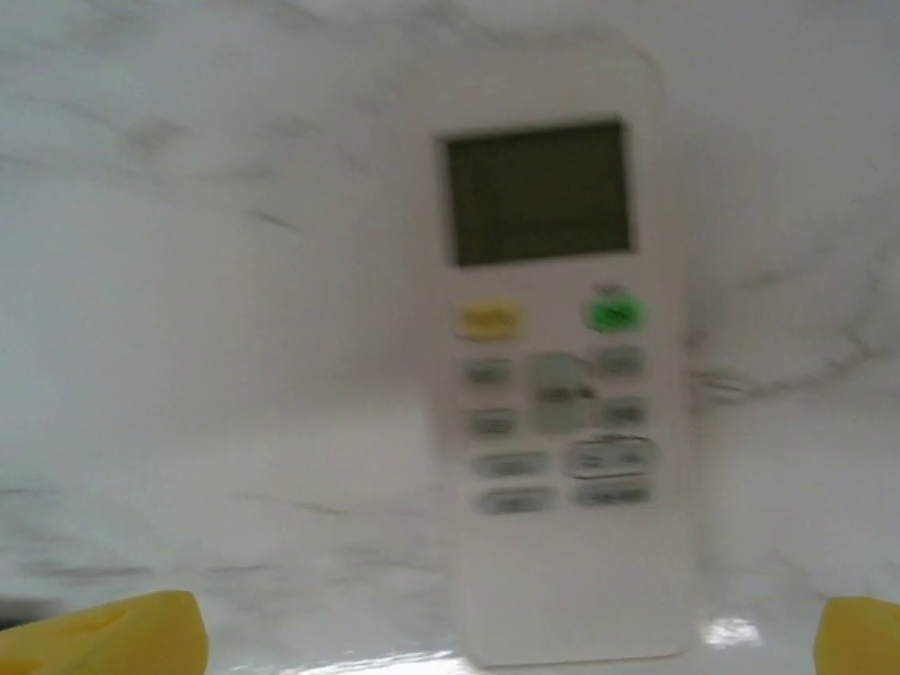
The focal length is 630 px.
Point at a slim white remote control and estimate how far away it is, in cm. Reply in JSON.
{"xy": [533, 186], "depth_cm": 12.9}
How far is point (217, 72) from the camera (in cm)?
14.3
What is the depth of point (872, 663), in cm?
8.0
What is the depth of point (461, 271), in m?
0.131
